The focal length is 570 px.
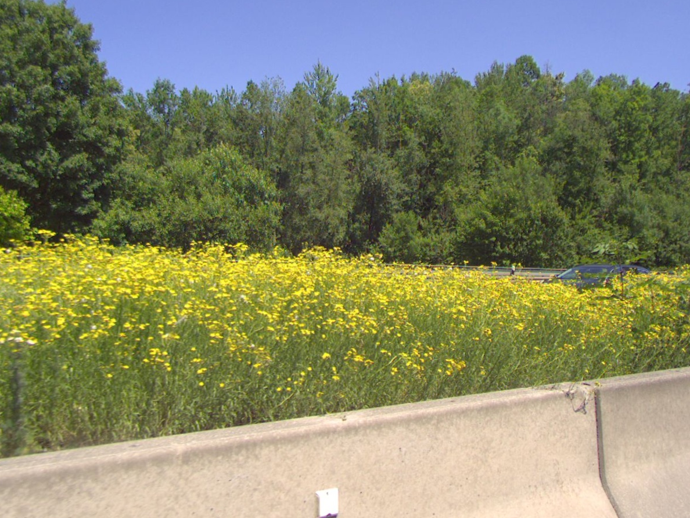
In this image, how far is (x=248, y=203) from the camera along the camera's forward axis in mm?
26718

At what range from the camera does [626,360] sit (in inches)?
157

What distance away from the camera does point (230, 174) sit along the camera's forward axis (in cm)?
2575

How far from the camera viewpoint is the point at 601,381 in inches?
133

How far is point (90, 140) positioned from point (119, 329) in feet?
74.5

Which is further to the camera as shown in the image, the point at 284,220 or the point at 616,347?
the point at 284,220

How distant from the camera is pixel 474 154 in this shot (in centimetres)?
6240

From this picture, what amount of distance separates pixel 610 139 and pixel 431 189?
68.1 feet

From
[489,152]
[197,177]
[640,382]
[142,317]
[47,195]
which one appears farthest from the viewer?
[489,152]

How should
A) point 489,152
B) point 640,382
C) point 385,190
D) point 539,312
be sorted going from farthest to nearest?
point 489,152 > point 385,190 > point 539,312 > point 640,382

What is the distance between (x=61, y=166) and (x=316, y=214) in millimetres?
38528

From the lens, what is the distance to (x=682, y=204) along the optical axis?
58.9m

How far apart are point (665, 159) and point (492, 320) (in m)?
84.5

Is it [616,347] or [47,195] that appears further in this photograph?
[47,195]

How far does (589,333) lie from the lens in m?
4.14

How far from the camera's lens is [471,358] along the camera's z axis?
3404 mm

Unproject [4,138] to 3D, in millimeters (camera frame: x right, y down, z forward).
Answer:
(-6751, -2295, 10747)

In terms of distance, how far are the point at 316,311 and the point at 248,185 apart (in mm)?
23676

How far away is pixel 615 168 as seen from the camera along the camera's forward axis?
217 ft

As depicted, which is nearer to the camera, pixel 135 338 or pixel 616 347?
pixel 135 338

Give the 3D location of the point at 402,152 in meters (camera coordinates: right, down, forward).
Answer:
(5.65, -10.34, 58.63)

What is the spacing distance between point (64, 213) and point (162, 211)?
11.8m

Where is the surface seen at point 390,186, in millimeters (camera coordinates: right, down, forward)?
(3757, -6008, 50207)
